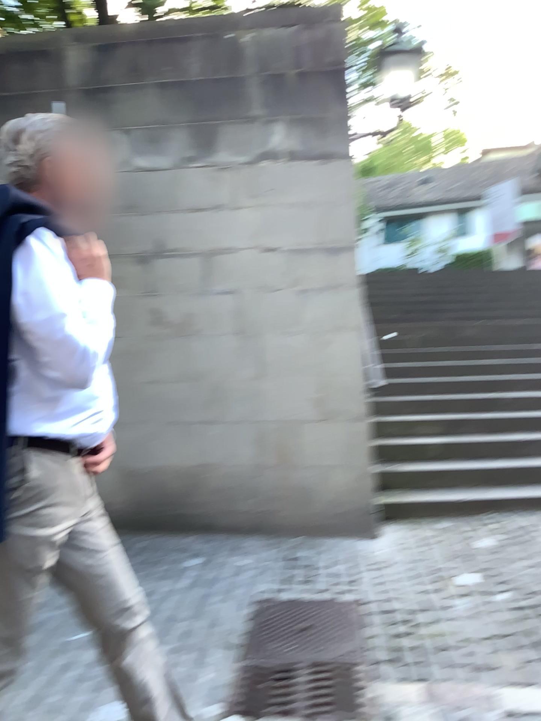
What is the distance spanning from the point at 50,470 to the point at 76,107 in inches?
139

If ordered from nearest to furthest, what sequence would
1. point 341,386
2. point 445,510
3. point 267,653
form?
point 267,653 < point 341,386 < point 445,510

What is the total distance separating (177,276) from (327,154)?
128 cm

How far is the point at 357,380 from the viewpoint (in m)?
3.90

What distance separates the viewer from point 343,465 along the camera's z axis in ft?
12.7

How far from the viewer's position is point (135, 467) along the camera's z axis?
4066mm

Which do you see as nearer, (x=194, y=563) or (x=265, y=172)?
(x=194, y=563)

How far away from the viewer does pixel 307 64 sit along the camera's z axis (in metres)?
3.96

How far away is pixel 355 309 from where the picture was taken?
12.8ft

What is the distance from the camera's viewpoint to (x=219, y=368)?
4004 mm

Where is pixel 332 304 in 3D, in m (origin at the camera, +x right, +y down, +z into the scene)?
(0.41, -0.32, 3.92)

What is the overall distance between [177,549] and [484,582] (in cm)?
175

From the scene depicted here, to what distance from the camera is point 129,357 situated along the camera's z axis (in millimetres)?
4094

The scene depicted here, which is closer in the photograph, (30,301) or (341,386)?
(30,301)

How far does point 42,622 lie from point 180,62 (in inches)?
138

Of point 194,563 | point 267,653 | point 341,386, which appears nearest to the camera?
point 267,653

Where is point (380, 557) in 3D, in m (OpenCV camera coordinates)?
(0.64, 1.19, 3.46)

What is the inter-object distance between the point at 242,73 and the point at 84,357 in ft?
10.8

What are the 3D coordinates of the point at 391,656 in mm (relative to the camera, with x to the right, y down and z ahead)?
(496, 1232, 2428)

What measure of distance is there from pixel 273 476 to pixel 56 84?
3092 millimetres

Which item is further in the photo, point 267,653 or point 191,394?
point 191,394

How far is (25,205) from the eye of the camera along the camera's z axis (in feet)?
4.44

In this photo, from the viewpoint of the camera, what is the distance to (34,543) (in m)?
1.35
